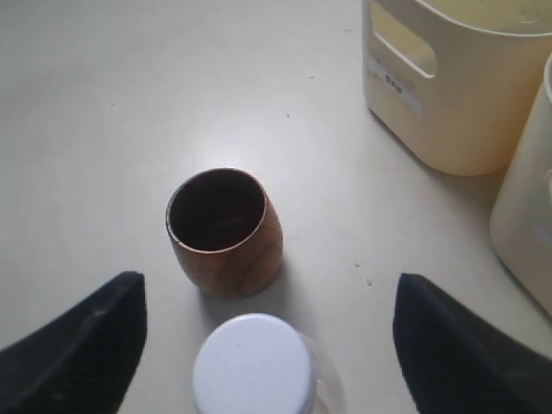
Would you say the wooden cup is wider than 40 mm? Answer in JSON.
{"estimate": true}
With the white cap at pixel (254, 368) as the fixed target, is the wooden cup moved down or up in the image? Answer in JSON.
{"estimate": "down"}
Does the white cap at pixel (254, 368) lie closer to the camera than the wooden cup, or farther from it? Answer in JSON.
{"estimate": "closer"}
